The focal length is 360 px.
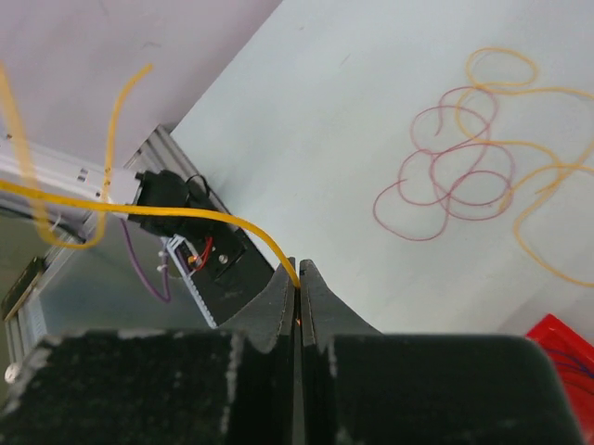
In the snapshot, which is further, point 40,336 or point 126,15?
point 40,336

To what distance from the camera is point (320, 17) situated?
2.144 ft

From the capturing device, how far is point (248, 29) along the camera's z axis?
760 mm

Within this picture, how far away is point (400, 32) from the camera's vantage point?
0.553 metres

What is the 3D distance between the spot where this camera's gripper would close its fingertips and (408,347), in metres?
0.117

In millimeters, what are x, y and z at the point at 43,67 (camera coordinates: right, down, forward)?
(-437, -268, 607)

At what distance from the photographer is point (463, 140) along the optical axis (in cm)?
45.1

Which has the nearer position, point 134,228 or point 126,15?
point 126,15

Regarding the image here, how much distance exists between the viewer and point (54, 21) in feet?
1.902

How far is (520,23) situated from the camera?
464 millimetres

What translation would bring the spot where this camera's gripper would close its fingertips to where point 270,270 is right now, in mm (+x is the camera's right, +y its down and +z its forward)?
(-43, 49, 378)

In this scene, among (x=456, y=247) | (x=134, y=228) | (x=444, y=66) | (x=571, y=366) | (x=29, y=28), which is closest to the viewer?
(x=571, y=366)

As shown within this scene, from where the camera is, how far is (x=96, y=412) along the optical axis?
30mm

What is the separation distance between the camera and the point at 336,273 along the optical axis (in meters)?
0.478

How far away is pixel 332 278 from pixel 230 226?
200 mm

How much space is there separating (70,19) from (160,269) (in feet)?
1.436

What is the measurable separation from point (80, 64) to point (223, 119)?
10.31 inches

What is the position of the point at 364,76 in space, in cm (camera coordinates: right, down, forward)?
(9.8, -23.0, 56.0)

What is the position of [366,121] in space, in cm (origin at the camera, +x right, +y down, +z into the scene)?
(9.5, -15.2, 53.2)

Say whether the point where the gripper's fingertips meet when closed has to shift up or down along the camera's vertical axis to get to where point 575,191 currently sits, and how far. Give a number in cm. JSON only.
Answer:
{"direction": "up", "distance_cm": 5.2}

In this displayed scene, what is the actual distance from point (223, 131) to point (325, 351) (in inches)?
27.03

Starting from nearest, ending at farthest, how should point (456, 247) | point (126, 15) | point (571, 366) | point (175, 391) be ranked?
point (175, 391) → point (571, 366) → point (456, 247) → point (126, 15)

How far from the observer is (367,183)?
0.499 meters

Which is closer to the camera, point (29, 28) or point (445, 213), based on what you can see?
point (445, 213)

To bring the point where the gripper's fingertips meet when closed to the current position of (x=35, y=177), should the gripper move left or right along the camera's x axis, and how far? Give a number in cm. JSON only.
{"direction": "left", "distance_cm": 32.8}

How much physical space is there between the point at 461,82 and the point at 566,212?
214mm

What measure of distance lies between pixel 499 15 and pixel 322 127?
28.0 cm
